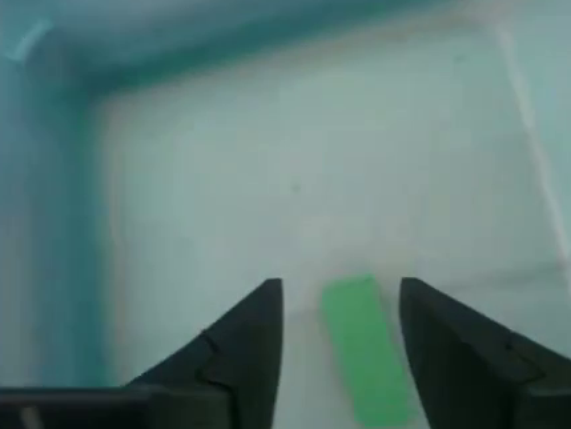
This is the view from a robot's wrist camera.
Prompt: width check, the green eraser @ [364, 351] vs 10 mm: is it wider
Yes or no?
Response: Yes

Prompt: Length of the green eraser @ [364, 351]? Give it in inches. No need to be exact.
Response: 2 in

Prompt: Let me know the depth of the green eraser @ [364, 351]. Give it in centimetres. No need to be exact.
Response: 15 cm

